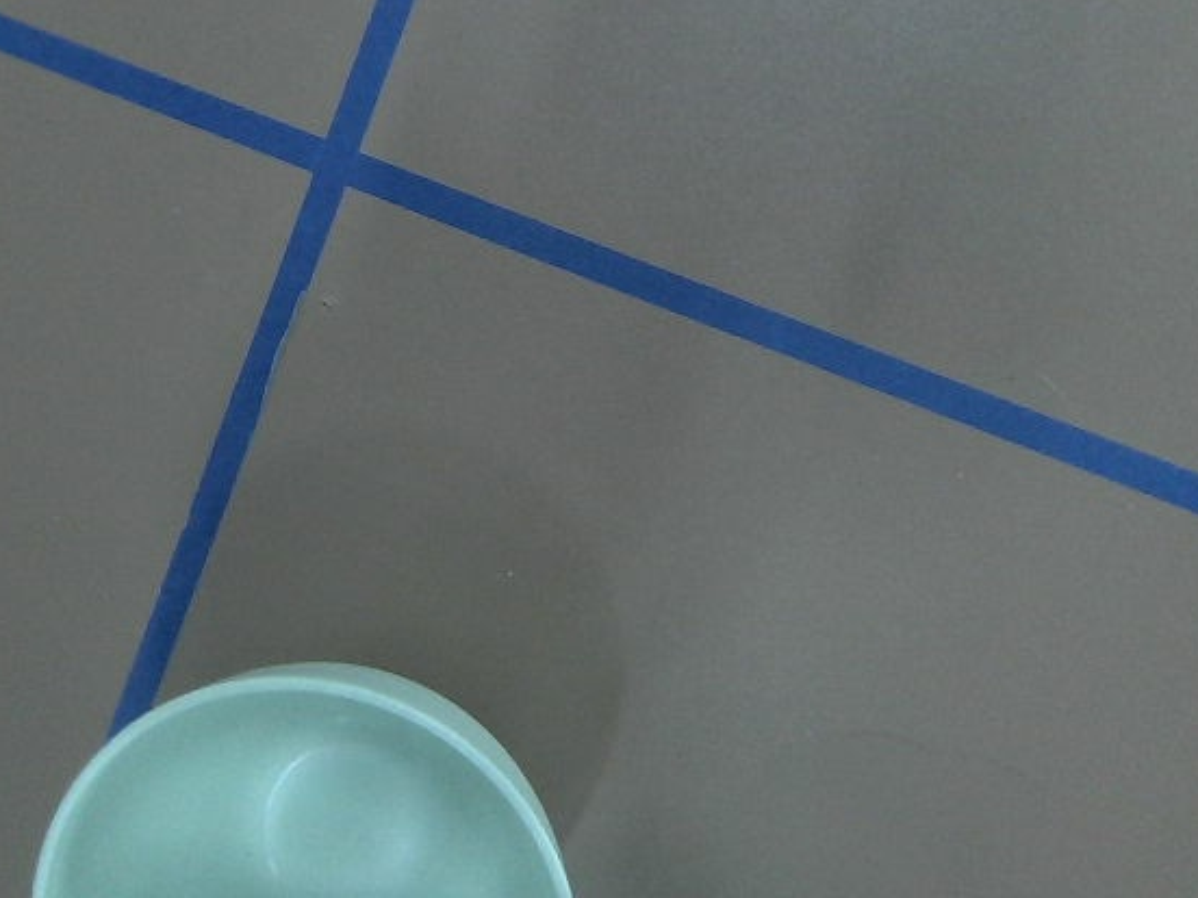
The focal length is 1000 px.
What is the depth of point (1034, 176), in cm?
26.3
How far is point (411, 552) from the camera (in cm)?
28.5
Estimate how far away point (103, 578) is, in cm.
29.4
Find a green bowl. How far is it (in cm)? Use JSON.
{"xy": [317, 779], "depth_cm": 28.1}
